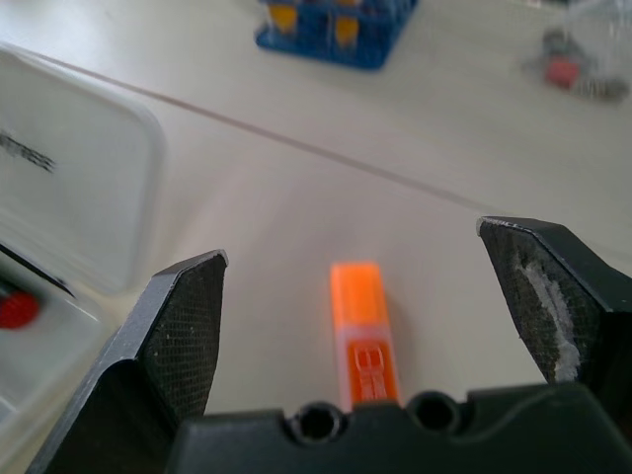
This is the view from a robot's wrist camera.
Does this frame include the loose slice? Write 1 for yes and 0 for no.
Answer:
0
Find the orange highlighter. Give the pixel, then the depth in centimetres. (Use "skip" if it's out of view.)
Answer:
<361, 330>, 19cm
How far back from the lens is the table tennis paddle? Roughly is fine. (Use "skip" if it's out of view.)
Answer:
skip
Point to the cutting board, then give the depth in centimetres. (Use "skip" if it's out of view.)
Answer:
skip
